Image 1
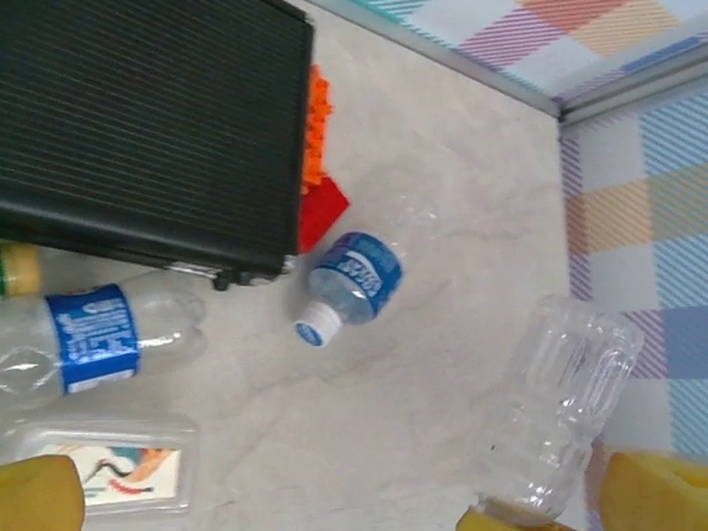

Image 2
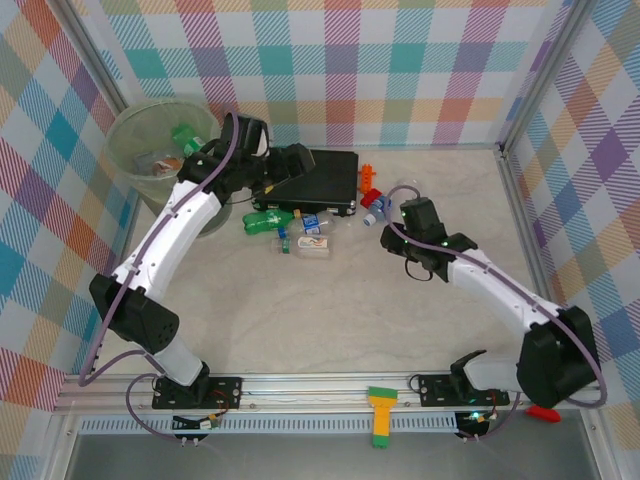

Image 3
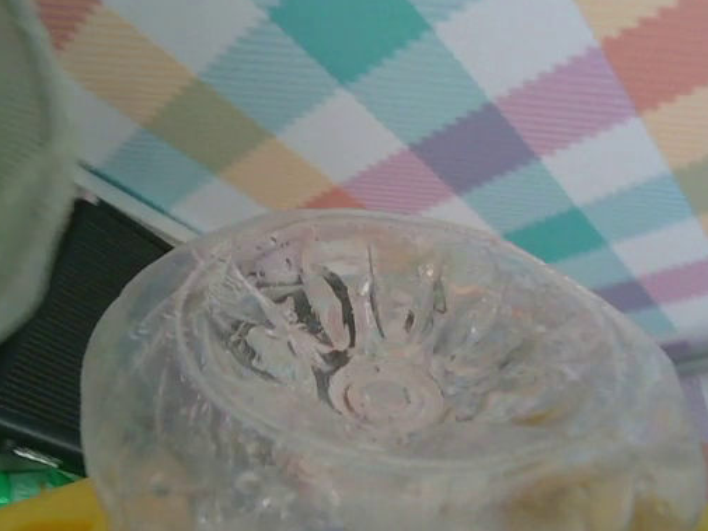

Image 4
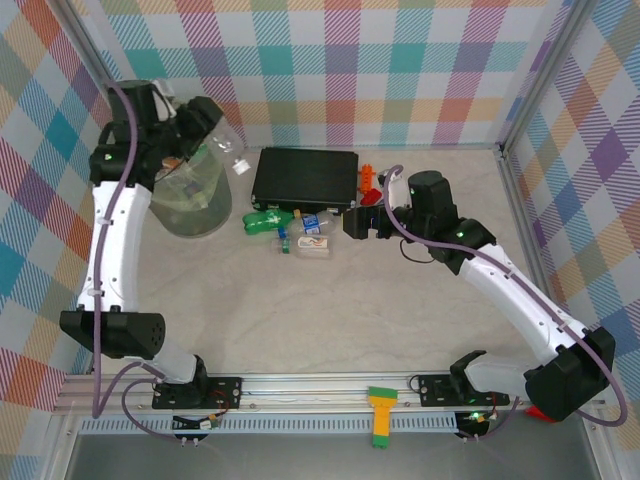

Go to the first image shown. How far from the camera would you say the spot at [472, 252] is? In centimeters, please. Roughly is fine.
60
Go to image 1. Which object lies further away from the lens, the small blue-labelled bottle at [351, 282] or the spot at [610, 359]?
small blue-labelled bottle at [351, 282]
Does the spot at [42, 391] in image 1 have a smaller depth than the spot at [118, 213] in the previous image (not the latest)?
yes
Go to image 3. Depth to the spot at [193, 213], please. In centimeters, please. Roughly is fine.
61
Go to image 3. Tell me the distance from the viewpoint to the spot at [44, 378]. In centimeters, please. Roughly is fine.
38
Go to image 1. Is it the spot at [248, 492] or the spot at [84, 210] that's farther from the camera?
spot at [248, 492]
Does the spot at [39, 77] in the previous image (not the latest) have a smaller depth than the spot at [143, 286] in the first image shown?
yes
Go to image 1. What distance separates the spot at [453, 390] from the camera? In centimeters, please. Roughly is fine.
55
